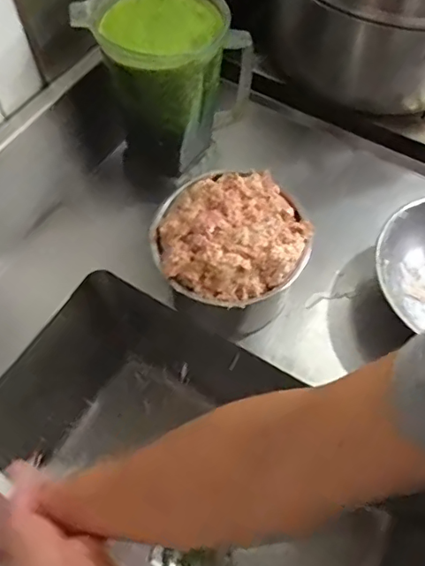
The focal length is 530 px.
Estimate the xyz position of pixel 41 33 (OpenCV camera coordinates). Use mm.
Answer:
(-194, -281, 574)

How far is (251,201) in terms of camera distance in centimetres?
58.3

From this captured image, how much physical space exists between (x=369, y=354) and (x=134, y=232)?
1.339 feet

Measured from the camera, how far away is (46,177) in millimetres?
822

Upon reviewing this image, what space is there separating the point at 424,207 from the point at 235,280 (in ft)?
0.962

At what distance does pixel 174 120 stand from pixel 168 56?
0.132 meters

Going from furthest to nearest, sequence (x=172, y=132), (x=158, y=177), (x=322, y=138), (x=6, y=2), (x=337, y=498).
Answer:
1. (x=322, y=138)
2. (x=158, y=177)
3. (x=172, y=132)
4. (x=6, y=2)
5. (x=337, y=498)

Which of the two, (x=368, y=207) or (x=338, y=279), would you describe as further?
(x=368, y=207)

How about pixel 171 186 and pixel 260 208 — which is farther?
pixel 171 186

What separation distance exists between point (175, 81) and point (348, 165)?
0.327m

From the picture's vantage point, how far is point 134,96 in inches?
25.26

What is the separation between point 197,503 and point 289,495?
0.074 metres

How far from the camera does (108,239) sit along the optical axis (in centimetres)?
86.1

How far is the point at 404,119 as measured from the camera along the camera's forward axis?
79.6 centimetres

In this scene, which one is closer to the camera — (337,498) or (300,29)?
(337,498)

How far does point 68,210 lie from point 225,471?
22.77 inches

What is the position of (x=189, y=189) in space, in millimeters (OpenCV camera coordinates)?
(-26, -106, 593)

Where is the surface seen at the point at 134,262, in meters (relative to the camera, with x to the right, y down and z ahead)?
(-0.124, -0.035, 0.871)

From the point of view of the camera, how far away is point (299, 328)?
2.257 feet

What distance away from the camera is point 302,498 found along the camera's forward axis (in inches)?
13.79

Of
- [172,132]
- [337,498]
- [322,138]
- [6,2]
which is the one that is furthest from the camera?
[322,138]

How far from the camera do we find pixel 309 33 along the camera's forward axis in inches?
28.13

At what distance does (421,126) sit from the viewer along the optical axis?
0.800 m
